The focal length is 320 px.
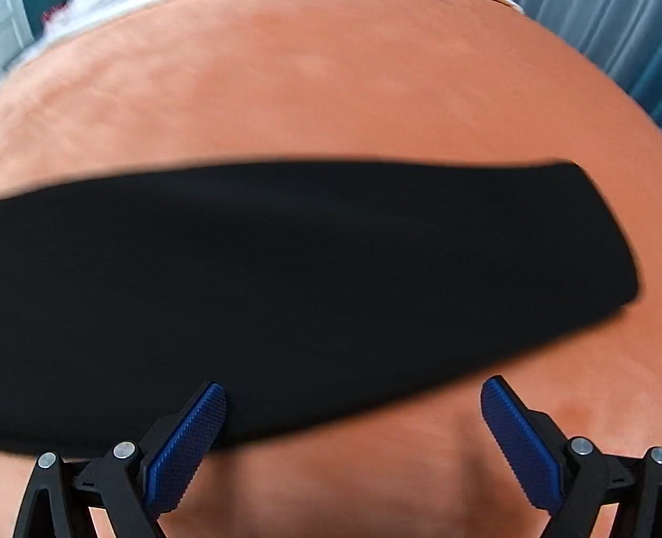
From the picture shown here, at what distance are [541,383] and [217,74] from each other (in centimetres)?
37.1

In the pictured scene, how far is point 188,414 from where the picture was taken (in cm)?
9.0

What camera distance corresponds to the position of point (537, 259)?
0.544 feet

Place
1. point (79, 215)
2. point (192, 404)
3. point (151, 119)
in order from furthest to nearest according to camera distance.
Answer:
point (151, 119) > point (79, 215) > point (192, 404)

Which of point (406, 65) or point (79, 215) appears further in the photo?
point (406, 65)

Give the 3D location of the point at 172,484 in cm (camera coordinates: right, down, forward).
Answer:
(-4.3, 5.5, 6.3)

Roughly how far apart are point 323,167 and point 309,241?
6.1 centimetres

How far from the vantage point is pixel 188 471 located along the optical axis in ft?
0.248

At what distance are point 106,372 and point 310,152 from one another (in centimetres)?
18.1

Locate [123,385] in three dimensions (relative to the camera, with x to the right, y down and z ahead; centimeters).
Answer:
(-9.9, 5.3, 12.2)

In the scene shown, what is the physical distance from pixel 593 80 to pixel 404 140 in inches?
23.42

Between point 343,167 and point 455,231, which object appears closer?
point 455,231

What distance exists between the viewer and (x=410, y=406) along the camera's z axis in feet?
0.435

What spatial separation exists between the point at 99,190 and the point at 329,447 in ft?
0.714

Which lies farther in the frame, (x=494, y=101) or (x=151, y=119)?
(x=494, y=101)

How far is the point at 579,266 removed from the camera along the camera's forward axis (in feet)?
0.540

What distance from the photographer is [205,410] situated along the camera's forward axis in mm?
100

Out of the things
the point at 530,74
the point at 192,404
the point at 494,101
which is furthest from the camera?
the point at 530,74

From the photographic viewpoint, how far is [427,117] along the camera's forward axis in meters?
0.240

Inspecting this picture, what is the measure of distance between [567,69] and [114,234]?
2.359 feet

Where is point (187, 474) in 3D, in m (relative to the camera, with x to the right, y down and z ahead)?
(-0.044, 0.060, 0.075)

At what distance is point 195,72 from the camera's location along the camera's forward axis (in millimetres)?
277

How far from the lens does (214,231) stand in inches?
6.42
